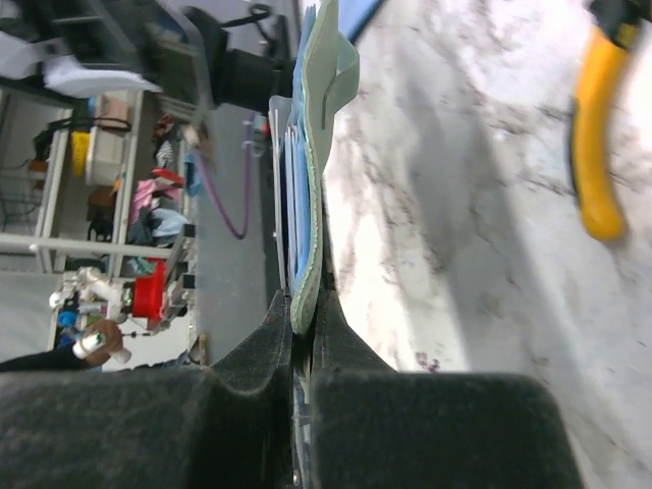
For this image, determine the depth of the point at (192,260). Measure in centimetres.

around 88.1cm

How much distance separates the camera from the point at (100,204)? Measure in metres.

around 2.251m

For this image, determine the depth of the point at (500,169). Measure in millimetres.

around 202mm

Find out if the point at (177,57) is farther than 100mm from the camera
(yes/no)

yes

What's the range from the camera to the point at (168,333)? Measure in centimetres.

around 118.5cm

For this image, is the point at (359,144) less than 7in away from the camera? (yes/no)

no

